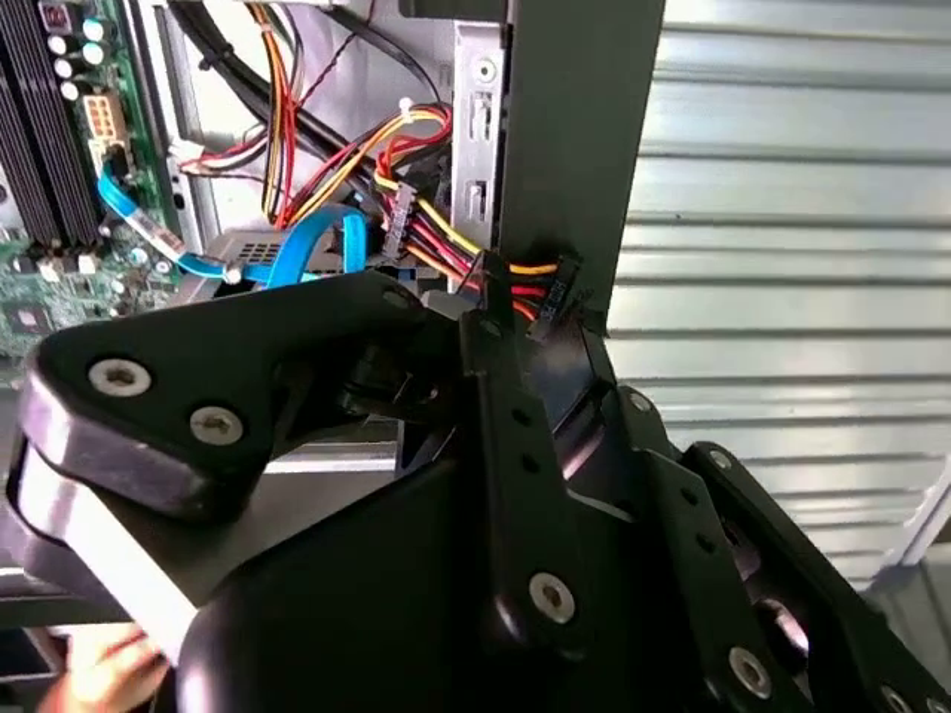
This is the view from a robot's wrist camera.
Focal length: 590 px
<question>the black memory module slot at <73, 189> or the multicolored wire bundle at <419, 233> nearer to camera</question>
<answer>the multicolored wire bundle</answer>
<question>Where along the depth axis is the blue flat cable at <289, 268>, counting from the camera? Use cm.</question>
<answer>15.9 cm</answer>
